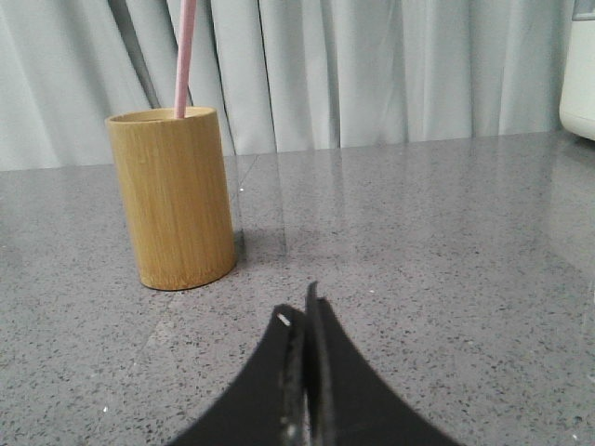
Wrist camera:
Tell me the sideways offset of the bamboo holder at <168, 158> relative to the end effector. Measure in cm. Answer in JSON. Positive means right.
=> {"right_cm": -9.2}
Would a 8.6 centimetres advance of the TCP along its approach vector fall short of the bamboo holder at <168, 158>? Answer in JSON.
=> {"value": true}
